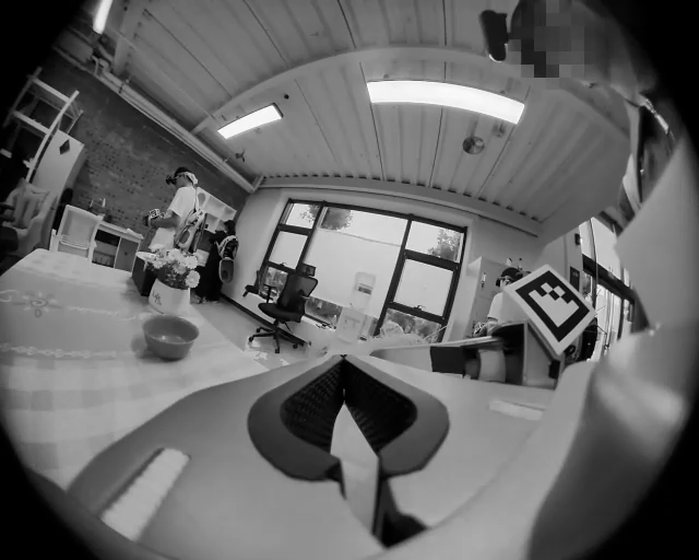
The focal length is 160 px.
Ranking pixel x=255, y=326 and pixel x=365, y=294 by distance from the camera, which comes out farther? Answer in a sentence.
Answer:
Pixel x=255, y=326 is more distant.
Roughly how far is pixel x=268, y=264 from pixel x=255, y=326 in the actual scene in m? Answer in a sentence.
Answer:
That's roughly 1.37 metres.
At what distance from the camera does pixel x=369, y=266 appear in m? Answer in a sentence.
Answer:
It's 2.70 metres away.
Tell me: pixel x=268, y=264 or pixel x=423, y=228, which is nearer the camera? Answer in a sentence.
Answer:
Pretty sure it's pixel x=423, y=228.
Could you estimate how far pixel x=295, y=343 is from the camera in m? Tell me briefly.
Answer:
2.27 metres from the camera.
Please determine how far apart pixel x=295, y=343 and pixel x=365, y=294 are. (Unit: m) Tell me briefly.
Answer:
Around 1.26 metres, point to point.
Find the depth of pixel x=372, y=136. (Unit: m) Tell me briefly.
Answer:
1.68 metres, roughly.
